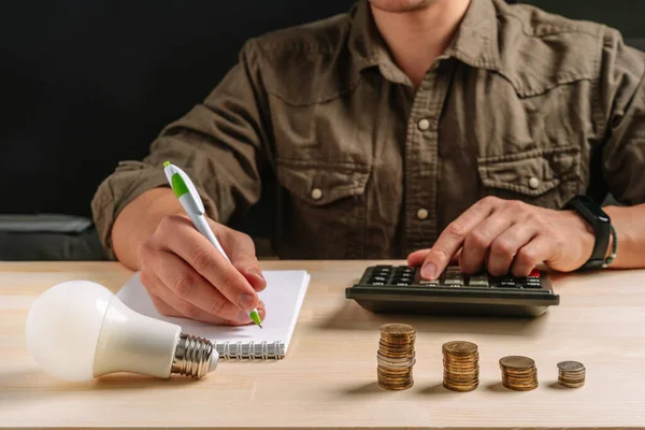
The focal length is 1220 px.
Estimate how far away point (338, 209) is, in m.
1.22
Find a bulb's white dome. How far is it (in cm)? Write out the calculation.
Position in the image: (68, 328)
Endpoints: (54, 375), (82, 281)
Size in pixels = sqrt((82 - 54)^2 + (375 - 281)^2) = 98 px
Actual size ≈ 6.0 cm
Depth = focal length * actual size / size in pixels = 1220 * 6.0 / 98 = 74.7 cm
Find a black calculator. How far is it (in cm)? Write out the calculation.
Position in the image: (453, 291)
Endpoints: (345, 289), (558, 296)
Size in pixels = sqrt((558 - 345)^2 + (296 - 289)^2) = 213 px
Actual size ≈ 14.9 cm
Depth = focal length * actual size / size in pixels = 1220 * 14.9 / 213 = 85.3 cm
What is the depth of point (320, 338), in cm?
82.7
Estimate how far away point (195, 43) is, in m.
1.34
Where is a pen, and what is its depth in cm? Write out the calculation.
Position in the image: (196, 211)
Endpoints: (168, 161), (260, 327)
Size in pixels = sqrt((260 - 168)^2 + (327 - 161)^2) = 190 px
Actual size ≈ 13.3 cm
Depth = focal length * actual size / size in pixels = 1220 * 13.3 / 190 = 85.4 cm
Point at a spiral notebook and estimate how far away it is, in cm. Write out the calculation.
Position in the image: (246, 335)
Endpoints: (117, 295), (296, 318)
Size in pixels = sqrt((296 - 117)^2 + (318 - 295)^2) = 180 px
Actual size ≈ 12.5 cm
Depth = focal length * actual size / size in pixels = 1220 * 12.5 / 180 = 84.7 cm
